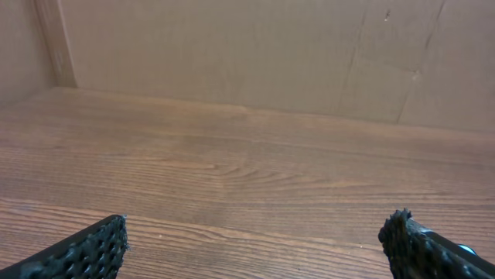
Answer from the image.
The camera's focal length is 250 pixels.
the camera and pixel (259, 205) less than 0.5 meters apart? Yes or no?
Yes.
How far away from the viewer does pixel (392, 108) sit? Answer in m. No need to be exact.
0.60 meters.
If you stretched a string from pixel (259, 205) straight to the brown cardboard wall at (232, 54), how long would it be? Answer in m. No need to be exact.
0.37 meters.
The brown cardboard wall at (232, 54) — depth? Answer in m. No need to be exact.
0.58 meters.
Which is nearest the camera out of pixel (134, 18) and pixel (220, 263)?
Pixel (220, 263).
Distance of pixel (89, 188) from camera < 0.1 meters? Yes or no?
No.
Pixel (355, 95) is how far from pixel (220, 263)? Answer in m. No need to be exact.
0.50 meters.
